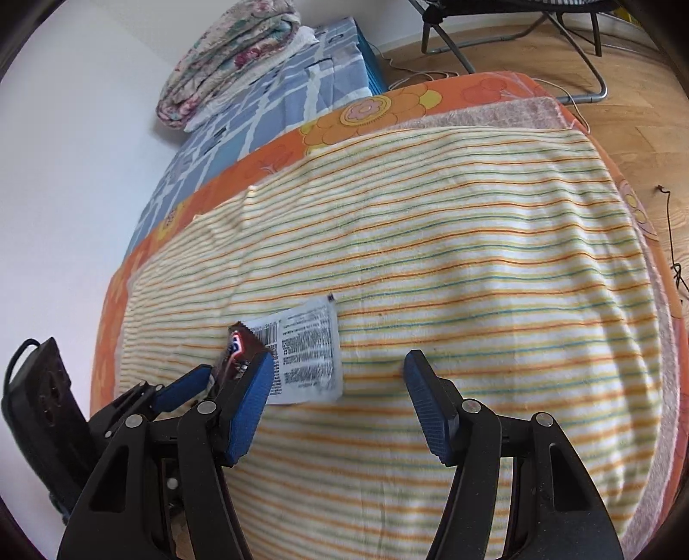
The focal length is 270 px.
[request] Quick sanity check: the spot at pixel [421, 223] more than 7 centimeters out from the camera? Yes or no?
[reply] yes
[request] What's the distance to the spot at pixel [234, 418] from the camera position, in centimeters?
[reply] ~7.1 centimeters
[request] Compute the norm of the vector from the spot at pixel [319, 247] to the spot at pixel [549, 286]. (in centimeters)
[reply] ~13.9 centimeters
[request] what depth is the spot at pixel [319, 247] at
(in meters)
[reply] ~0.174 meters
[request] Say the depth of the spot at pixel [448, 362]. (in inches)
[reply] ~4.4 inches
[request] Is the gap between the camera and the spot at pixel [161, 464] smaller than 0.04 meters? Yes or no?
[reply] no
